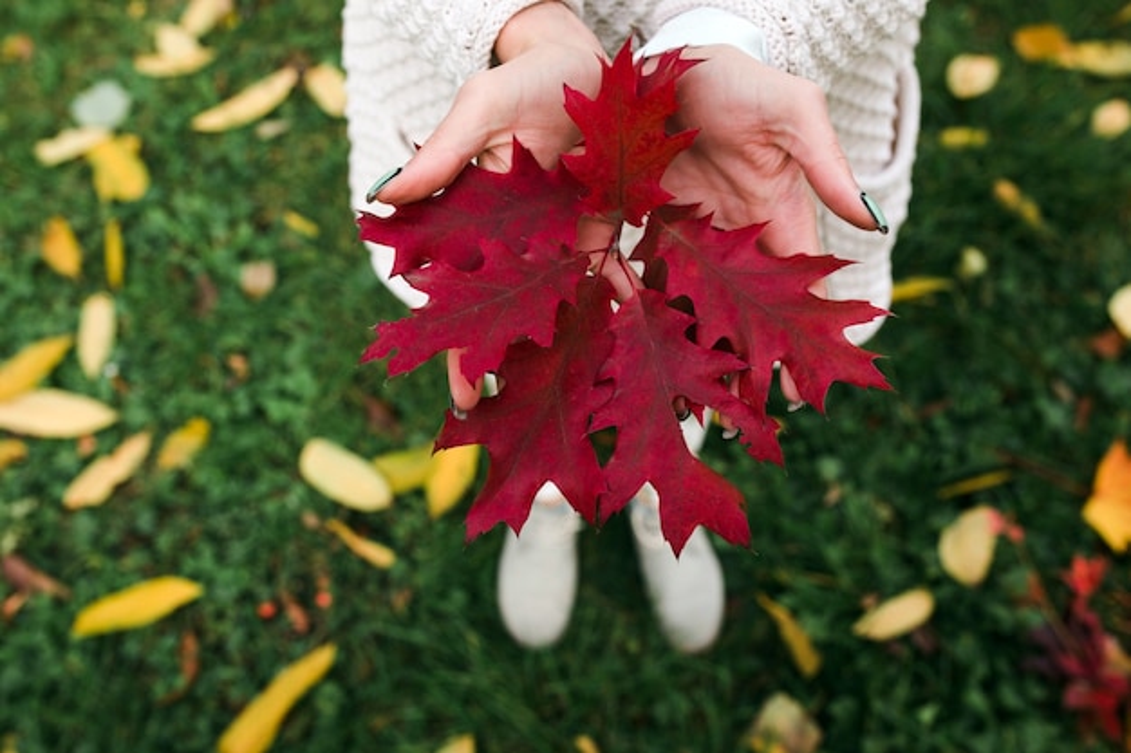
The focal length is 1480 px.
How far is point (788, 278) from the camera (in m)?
0.893
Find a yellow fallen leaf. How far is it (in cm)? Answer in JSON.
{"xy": [134, 605], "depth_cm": 137.4}
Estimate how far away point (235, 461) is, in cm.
146.3
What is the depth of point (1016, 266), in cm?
152.2
